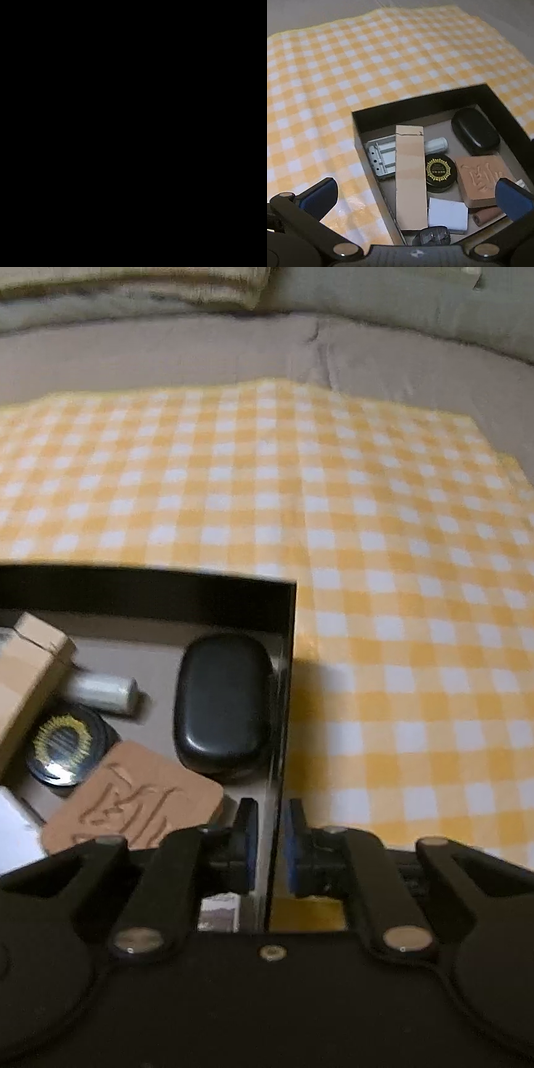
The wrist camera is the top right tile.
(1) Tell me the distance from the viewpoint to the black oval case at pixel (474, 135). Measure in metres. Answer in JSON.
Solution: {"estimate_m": 0.319}
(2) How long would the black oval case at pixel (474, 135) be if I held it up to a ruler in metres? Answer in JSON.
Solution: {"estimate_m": 0.081}
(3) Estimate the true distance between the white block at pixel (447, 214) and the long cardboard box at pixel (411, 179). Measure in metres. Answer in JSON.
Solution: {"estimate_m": 0.056}
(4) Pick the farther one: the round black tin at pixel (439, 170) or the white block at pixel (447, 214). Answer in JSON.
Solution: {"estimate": "round black tin"}
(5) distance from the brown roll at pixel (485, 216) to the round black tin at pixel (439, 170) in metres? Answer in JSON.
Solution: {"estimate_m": 0.080}
